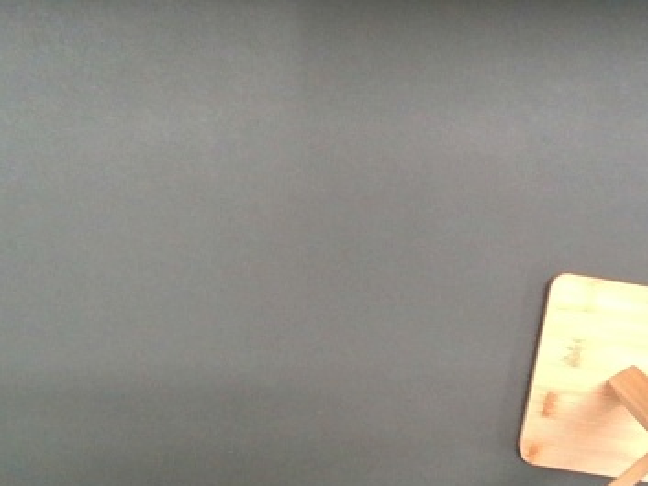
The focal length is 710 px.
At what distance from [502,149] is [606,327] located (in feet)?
0.544

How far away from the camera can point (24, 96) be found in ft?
1.988

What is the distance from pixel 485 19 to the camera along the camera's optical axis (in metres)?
0.553

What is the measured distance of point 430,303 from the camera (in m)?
0.574

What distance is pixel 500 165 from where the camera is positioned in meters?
0.559

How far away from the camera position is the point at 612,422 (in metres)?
0.553

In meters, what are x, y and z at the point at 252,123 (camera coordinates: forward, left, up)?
(0.583, 0.055, 0.094)

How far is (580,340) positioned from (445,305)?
0.113 m

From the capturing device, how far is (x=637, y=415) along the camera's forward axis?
468 millimetres

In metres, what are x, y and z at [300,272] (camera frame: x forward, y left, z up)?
(0.586, 0.018, -0.025)

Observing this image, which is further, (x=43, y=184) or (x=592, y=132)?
(x=43, y=184)

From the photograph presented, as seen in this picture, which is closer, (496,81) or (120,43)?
(496,81)

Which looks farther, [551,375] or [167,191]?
[167,191]

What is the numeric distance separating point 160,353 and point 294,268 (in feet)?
0.442

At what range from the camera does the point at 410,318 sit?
0.577 meters

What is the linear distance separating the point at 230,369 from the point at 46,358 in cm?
15.7

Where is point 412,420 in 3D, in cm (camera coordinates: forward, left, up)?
(58.3, -7.4, -14.9)

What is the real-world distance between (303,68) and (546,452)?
368 millimetres

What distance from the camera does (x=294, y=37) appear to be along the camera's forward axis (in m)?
0.574

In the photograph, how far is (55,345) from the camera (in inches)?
24.35

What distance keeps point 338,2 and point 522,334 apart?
0.301 meters
